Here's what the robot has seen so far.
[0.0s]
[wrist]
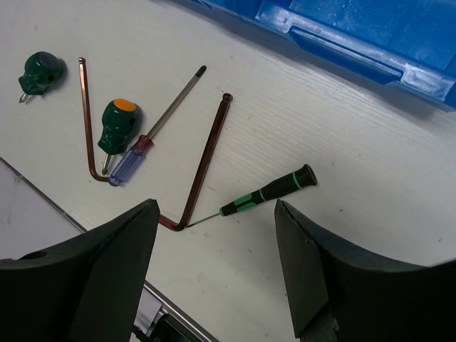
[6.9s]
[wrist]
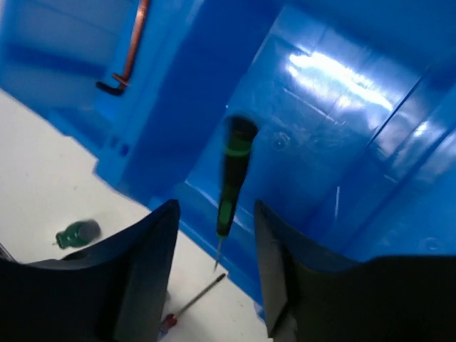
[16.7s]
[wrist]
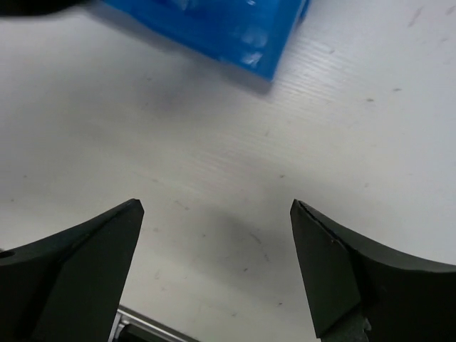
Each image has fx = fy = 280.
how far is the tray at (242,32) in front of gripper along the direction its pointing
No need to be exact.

The forward distance from the fingertips along the gripper's axis to the tray at (242,32) is 6 in.

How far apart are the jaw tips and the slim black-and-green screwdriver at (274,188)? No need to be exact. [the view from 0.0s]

The separation between the fingertips and the slim black-and-green screwdriver at (274,188) measures 4 in.

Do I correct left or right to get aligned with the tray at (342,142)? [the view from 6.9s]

To line up with the tray at (342,142), the gripper must shift right.

